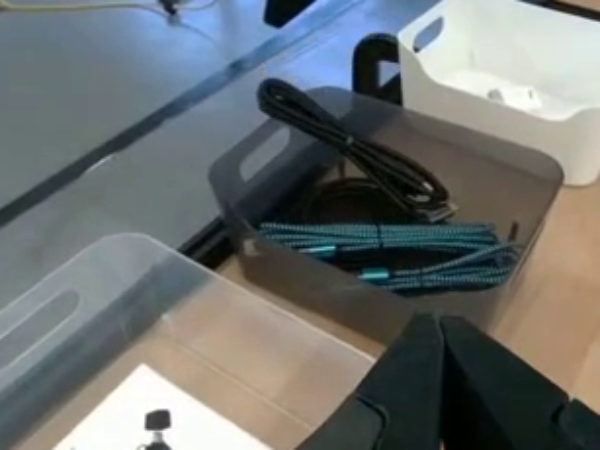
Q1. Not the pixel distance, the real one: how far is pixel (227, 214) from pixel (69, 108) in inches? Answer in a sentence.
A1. It's about 81.6in.

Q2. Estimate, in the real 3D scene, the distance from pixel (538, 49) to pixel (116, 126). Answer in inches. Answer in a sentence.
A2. That's roughly 72.2in.

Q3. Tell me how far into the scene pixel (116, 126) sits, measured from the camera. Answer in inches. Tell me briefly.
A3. About 86.4in from the camera.

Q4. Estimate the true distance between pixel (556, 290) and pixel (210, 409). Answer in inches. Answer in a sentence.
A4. It's about 9.5in.

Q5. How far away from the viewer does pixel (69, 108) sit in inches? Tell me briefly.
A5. 90.2in or so.

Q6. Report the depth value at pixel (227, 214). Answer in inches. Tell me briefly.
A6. 15.8in from the camera.

